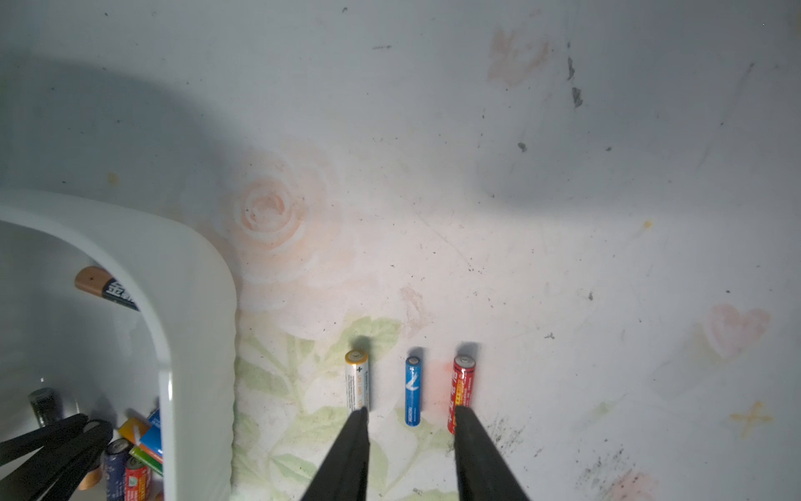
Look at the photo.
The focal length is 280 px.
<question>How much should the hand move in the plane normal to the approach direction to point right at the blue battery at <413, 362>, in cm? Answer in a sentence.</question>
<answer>To center the blue battery at <413, 362> on the tool axis, the gripper moves 0.6 cm to the right and 4.7 cm down.</answer>
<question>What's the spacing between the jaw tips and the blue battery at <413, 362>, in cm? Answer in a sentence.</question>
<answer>Measured from the fingertips, the blue battery at <413, 362> is 8.3 cm away.</answer>
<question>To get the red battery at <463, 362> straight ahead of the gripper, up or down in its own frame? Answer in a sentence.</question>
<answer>For pointing at the red battery at <463, 362>, the required vertical shift in gripper coordinates is down.</answer>
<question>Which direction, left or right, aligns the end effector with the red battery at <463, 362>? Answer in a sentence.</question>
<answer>Compared with the jaws, the red battery at <463, 362> is off to the right.</answer>
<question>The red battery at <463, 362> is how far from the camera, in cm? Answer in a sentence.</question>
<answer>From the viewpoint of this photo, the red battery at <463, 362> is 17.5 cm away.</answer>
